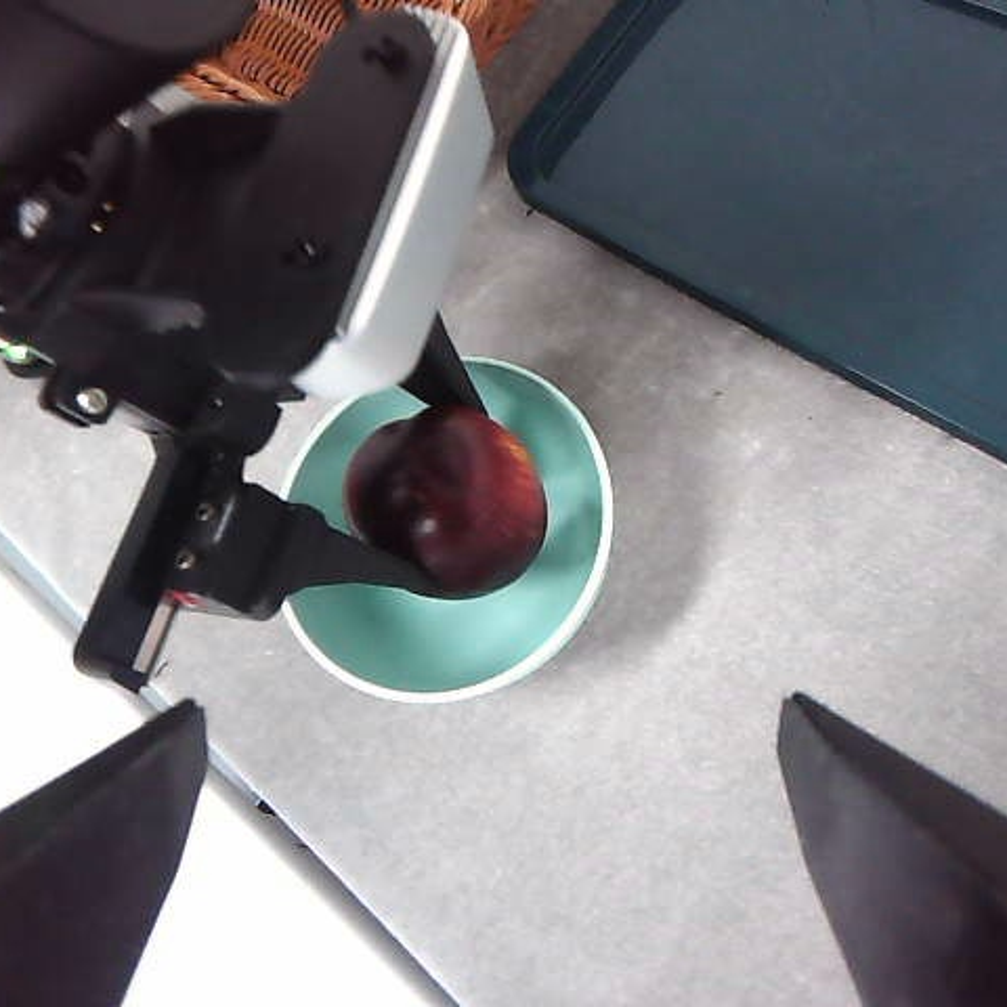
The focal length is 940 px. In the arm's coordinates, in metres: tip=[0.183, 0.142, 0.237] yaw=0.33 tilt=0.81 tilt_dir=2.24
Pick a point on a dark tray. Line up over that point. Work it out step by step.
Dark tray: at (854, 189)
Spot straight below the gripper: (703, 825)
Offset right in the picture ≈ 0.075 m
Offset up in the picture ≈ 0.228 m
Picture right, in the arm's axes = (cos(yaw), sin(yaw)) = (cos(0.33), sin(0.33)) = (0.946, 0.324)
Picture up, in the arm's axes = (-sin(yaw), cos(yaw)) = (-0.324, 0.946)
Move = offset right × picture right + offset up × picture up = 0.075 × (0.946, 0.324) + 0.228 × (-0.324, 0.946) = (-0.003, 0.240) m
New position = tip + move = (0.183, 0.142) + (-0.003, 0.240) = (0.180, 0.382) m
Distance to move = √((-0.003)² + 0.240²) = 0.240 m
Lined up to begin with (within 0.02 m)? 0.240 ≥ 0.02, so no
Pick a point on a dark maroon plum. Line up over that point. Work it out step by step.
Dark maroon plum: at (450, 502)
Spot straight below the gripper: (703, 825)
Offset right in the picture ≈ -0.049 m
Offset up in the picture ≈ 0.077 m
Picture right, in the arm's axes = (cos(yaw), sin(yaw)) = (cos(0.33), sin(0.33)) = (0.946, 0.324)
Picture up, in the arm's axes = (-sin(yaw), cos(yaw)) = (-0.324, 0.946)
Move = offset right × picture right + offset up × picture up = -0.049 × (0.946, 0.324) + 0.077 × (-0.324, 0.946) = (-0.071, 0.057) m
New position = tip + move = (0.183, 0.142) + (-0.071, 0.057) = (0.112, 0.199) m
Distance to move = √((-0.071)² + 0.057²) = 0.091 m
Lined up to begin with (within 0.02 m)? 0.091 ≥ 0.02, so no
